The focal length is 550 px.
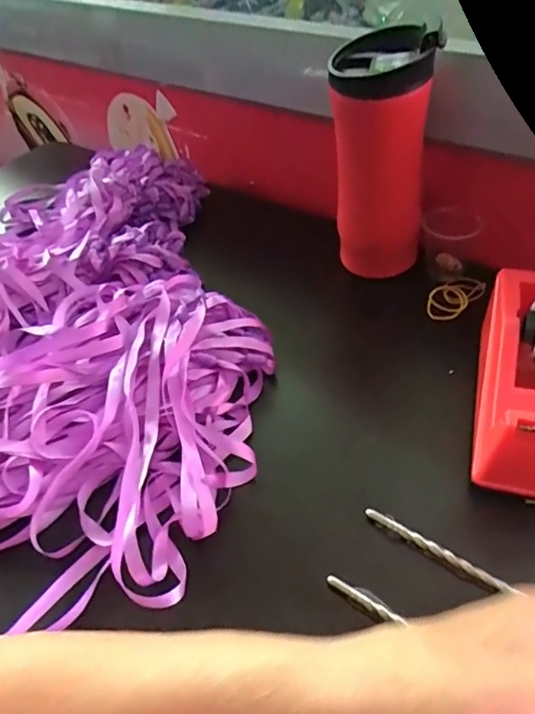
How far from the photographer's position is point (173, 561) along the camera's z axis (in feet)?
1.129

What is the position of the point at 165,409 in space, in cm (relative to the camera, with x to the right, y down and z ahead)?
(-7.4, 3.8, 39.7)

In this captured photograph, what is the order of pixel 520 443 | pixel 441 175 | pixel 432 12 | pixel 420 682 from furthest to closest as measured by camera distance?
pixel 432 12
pixel 441 175
pixel 520 443
pixel 420 682

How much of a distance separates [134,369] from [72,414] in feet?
0.179

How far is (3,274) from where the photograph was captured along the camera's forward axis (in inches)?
19.37

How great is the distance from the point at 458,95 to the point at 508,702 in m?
0.495

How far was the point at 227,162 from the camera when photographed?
68.0cm

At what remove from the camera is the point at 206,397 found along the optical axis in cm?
39.8

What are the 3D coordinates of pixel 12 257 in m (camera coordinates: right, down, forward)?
(-0.238, -0.093, 0.513)

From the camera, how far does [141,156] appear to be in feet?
2.049

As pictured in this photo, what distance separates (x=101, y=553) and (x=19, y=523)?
63mm

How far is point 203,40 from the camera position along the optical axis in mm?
685

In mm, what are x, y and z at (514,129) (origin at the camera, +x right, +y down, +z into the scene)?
(262, -241, 581)

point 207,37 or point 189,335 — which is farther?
point 207,37

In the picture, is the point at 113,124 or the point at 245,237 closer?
the point at 245,237

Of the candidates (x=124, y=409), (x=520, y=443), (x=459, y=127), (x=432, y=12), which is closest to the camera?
(x=520, y=443)

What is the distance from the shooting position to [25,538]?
363 millimetres

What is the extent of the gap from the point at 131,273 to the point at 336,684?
408 mm

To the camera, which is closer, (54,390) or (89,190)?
(54,390)

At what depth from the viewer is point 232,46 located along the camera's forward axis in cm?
71.5

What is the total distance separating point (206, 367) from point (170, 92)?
1.255 ft

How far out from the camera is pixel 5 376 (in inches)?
16.33

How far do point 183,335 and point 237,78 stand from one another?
0.558 metres
